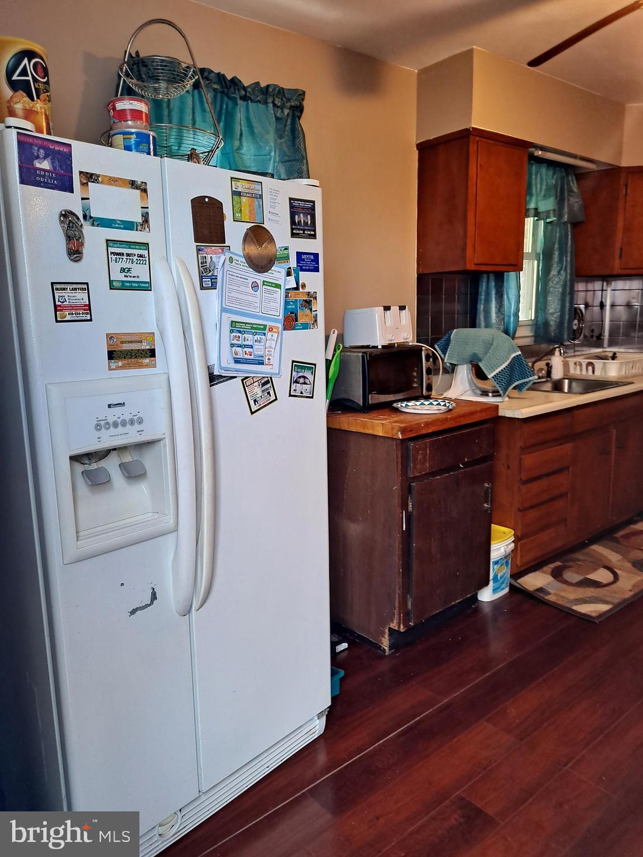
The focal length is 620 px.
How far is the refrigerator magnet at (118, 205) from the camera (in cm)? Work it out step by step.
Opposite edges: (81, 202), (148, 202)
True span ≈ 13.7 cm
Span in pixels = 148 - 81 = 67 px
Depth = focal length * true span / span in pixels = 620 * 13.7 / 67 = 126.8 cm
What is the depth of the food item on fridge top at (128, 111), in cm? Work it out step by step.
Opposite edges: (107, 108), (149, 110)
True span ≈ 9.4 cm
Span in pixels = sqrt((149 - 107)^2 + (110 - 108)^2) = 42 px
Depth = focal length * true span / span in pixels = 620 * 9.4 / 42 = 138.8 cm
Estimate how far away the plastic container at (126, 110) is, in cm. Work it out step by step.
Opposite edges: (107, 109), (149, 110)
True span ≈ 9.4 cm
Span in pixels = sqrt((149 - 107)^2 + (110 - 109)^2) = 42 px
Depth = focal length * true span / span in pixels = 620 * 9.4 / 42 = 138.8 cm
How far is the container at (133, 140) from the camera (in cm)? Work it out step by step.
Opposite edges: (109, 138), (156, 143)
True span ≈ 10.4 cm
Span in pixels = sqrt((156 - 109)^2 + (143 - 138)^2) = 47 px
Depth = focal length * true span / span in pixels = 620 * 10.4 / 47 = 137.2 cm
